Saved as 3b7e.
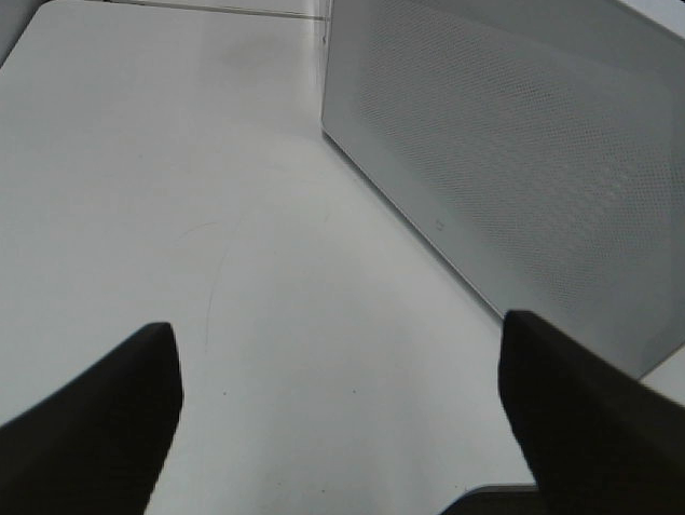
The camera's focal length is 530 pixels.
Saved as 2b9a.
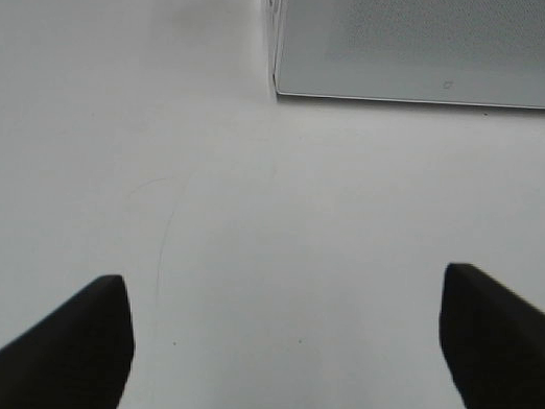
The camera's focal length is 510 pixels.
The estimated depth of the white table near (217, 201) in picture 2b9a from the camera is 44.8 centimeters.
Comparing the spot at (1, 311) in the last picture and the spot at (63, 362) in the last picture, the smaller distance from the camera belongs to the spot at (63, 362) in the last picture.
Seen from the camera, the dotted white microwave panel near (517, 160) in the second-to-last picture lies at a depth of 32.5 centimeters.
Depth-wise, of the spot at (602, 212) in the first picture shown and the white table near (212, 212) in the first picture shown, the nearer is the spot at (602, 212) in the first picture shown.
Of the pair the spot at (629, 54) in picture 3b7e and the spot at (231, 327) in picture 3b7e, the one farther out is the spot at (231, 327) in picture 3b7e.
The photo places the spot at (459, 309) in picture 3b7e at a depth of 42.3 centimeters.
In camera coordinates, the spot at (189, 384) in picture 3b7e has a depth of 36.9 centimeters.
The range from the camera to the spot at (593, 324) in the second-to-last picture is 32.8 centimeters.
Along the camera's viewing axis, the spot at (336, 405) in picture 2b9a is 34.8 centimeters out.
